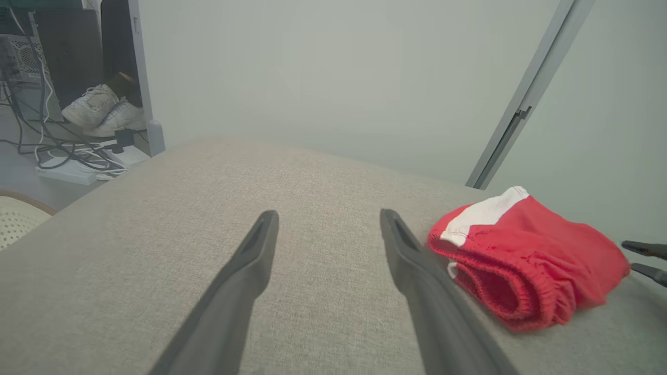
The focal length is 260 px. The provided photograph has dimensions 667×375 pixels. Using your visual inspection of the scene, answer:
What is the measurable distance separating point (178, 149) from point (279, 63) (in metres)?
0.376

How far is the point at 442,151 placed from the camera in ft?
2.379

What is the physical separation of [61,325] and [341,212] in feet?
0.835

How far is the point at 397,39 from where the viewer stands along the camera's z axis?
0.598 meters

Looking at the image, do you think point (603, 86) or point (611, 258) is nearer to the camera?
point (611, 258)

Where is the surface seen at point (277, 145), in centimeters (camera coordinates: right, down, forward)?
(-10.1, -9.9, 46.8)

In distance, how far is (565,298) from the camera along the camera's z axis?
0.644 feet

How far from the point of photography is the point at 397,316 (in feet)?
0.676

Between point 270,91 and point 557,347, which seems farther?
point 270,91

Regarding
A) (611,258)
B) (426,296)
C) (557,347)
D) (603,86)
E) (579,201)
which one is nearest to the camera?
(426,296)

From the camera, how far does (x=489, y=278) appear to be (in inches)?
8.78

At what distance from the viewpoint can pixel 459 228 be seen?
0.833 feet

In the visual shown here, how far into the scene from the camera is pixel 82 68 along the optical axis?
1.040 meters

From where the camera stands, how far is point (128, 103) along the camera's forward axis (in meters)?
1.166

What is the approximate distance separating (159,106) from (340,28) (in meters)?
0.554

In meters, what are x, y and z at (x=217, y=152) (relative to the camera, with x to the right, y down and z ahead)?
(-0.183, -0.076, 0.404)

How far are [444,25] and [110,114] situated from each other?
4.483ft

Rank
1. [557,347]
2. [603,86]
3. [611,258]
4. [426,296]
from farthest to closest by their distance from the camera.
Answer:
[603,86], [611,258], [557,347], [426,296]

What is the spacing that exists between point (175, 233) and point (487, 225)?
31.2 centimetres

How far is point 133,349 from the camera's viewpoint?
0.161m

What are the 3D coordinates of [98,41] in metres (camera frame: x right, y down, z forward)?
(-1.075, -0.730, 1.111)

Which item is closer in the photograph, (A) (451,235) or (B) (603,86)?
(A) (451,235)

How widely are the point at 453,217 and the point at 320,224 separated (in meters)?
0.151
